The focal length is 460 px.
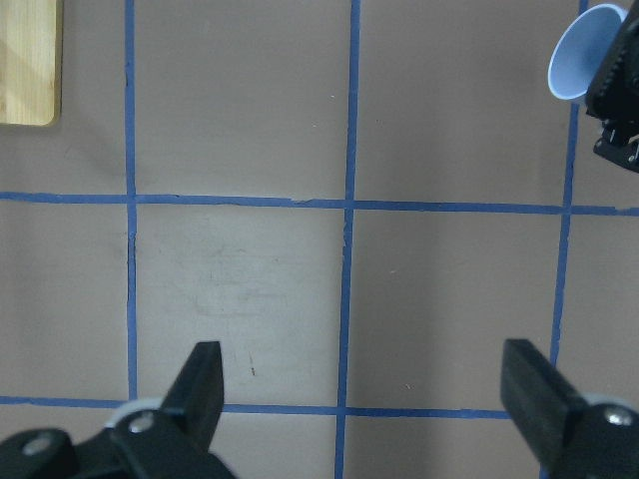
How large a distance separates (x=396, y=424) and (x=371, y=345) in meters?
0.094

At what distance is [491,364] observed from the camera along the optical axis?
1.703 ft

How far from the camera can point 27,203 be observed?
511 millimetres

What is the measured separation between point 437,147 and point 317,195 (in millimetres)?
142

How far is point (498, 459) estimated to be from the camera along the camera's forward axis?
52.4 centimetres

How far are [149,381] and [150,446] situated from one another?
1.560 ft

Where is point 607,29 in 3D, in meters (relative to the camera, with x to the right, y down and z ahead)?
(0.234, -0.174, 0.377)

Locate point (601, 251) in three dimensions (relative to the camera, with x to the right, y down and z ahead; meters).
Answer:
(0.310, 0.012, 0.513)

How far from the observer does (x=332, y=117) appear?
506 mm

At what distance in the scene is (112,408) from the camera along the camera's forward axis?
1.712 ft

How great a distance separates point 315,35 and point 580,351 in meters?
0.458

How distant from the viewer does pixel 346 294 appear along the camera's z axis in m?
0.516

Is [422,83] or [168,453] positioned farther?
[422,83]

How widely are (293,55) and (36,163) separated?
12.05 inches

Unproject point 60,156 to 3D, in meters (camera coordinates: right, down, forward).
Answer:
(-0.288, -0.094, 0.509)

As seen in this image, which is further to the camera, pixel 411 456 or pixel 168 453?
pixel 411 456

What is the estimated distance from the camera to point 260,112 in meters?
0.506

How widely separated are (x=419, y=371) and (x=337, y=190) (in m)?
0.223

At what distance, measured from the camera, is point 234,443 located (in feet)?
1.717

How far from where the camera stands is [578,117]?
1.662ft

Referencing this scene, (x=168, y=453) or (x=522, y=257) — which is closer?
(x=168, y=453)
